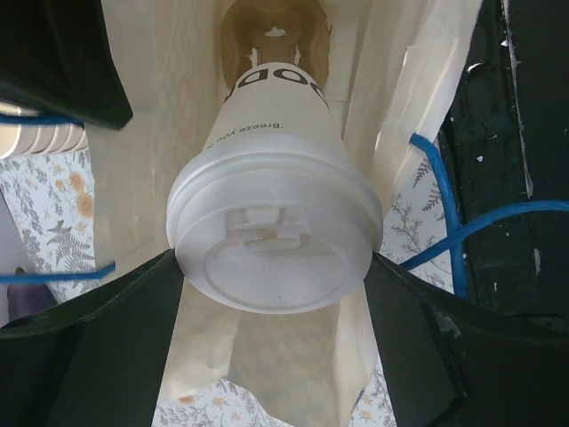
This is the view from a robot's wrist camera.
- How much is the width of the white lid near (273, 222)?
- 7.9cm
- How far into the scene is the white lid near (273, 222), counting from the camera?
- 11.5cm
